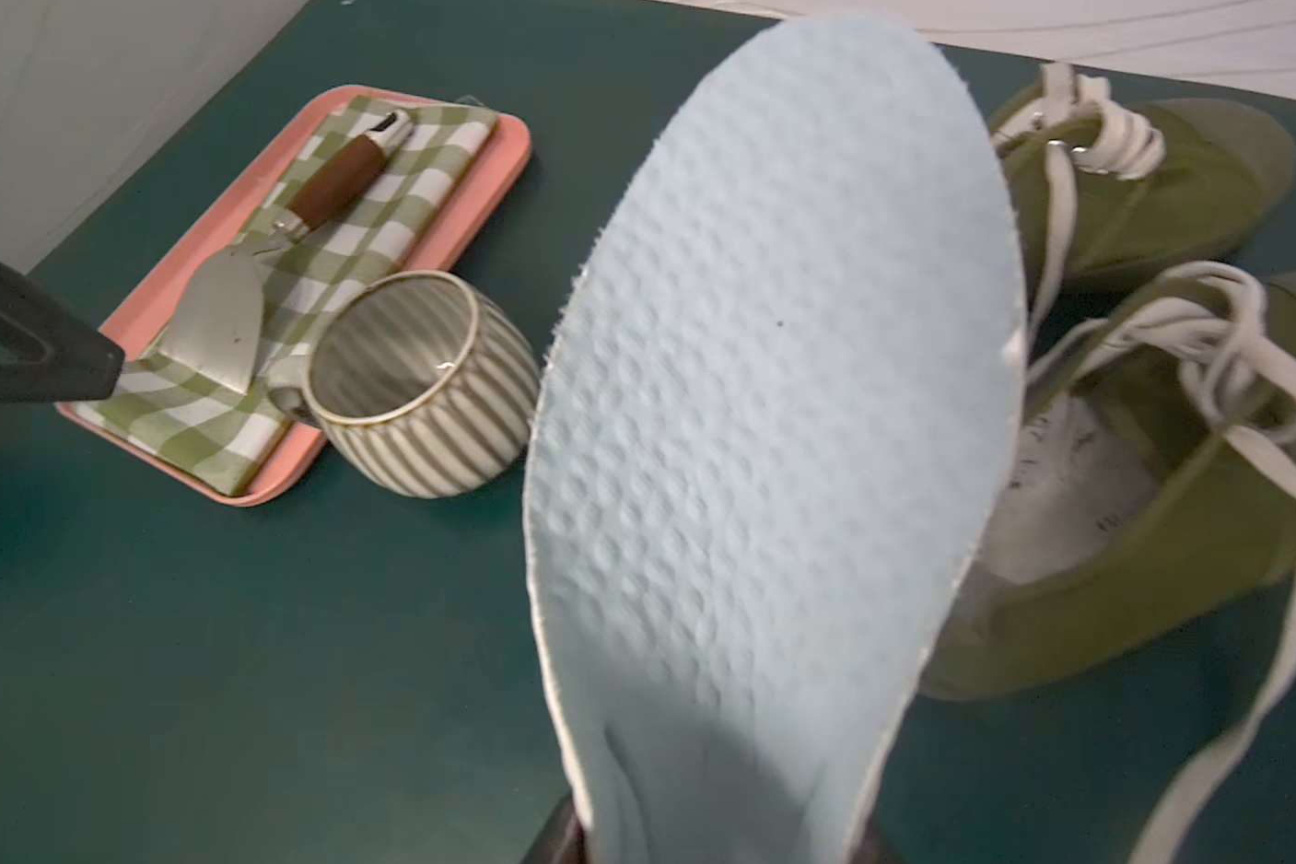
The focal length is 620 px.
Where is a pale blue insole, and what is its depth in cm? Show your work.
Pixel: (773, 399)
Endpoints: (524, 495), (962, 571)
Size in the image = √((962 - 524)² + (571 - 495)²) = 445 px
Physical size ≈ 5.6 cm
Distance = focal length × physical size / size in the image = 620 × 5.6 / 445 = 7.8 cm
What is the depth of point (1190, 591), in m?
0.227
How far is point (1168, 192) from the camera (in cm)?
30.4
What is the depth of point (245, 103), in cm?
56.4
